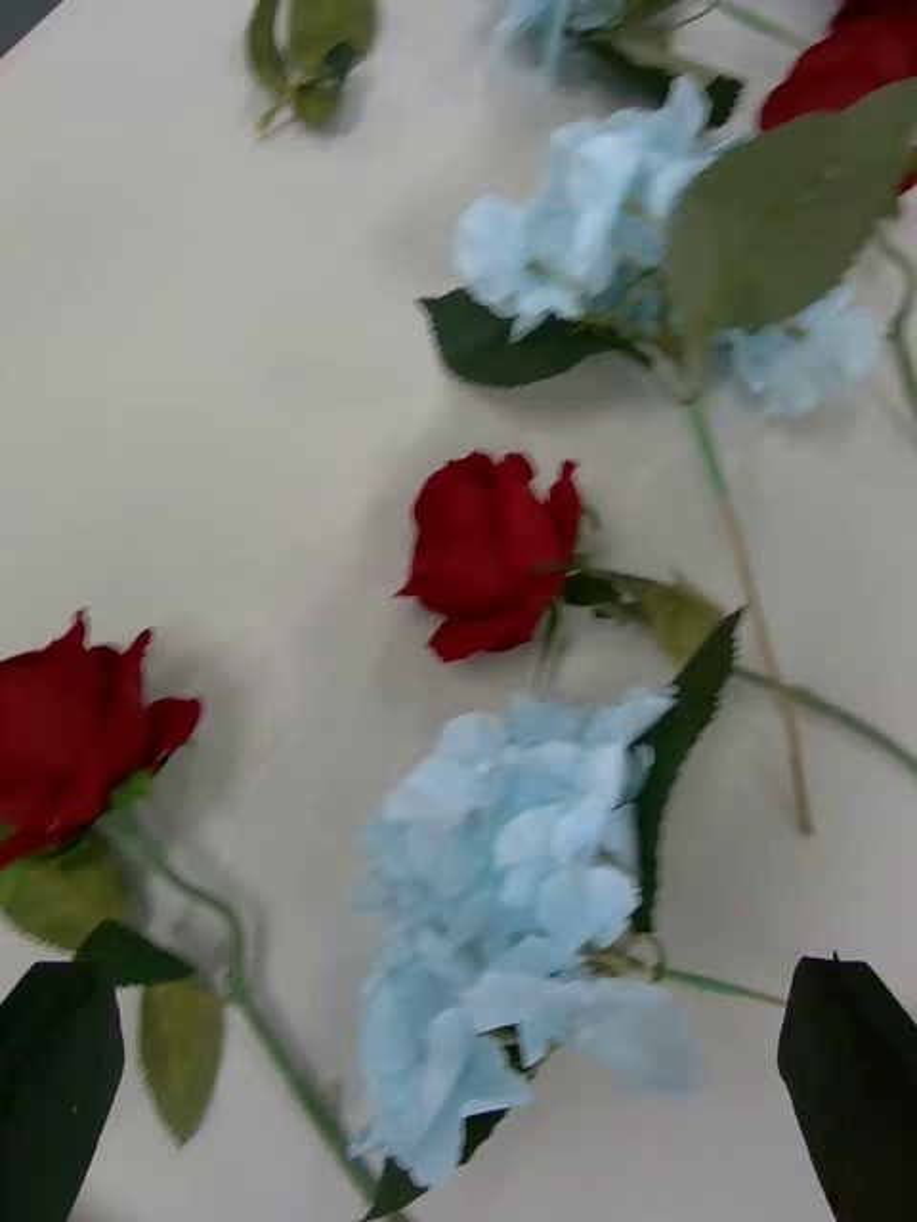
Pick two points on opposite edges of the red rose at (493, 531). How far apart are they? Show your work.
Physical span ≈ 7.6 cm
Edges: (473, 653), (507, 455)
Apparent span = √((507 − 473)² + (653 − 455)²) = 201 px
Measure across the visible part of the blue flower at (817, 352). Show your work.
Physical span ≈ 6.2 cm
Edges: (744, 381), (879, 329)
Apparent span = √((879 − 744)² + (381 − 329)²) = 145 px
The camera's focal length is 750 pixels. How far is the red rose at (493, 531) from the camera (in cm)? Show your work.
Distance from the camera = focal length × physical span ÷ apparent span = 750 × 7.6 ÷ 201 = 28.4 cm
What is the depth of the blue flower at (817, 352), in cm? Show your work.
Distance from the camera = focal length × physical span ÷ apparent span = 750 × 6.2 ÷ 145 = 32.1 cm
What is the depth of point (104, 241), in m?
0.34
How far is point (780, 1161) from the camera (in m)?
0.30
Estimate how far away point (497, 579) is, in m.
0.28
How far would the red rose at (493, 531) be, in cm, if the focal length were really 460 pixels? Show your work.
Distance from the camera = focal length × physical span ÷ apparent span = 460 × 7.6 ÷ 201 = 17.4 cm
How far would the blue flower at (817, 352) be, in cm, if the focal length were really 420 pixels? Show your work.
Distance from the camera = focal length × physical span ÷ apparent span = 420 × 6.2 ÷ 145 = 18.0 cm
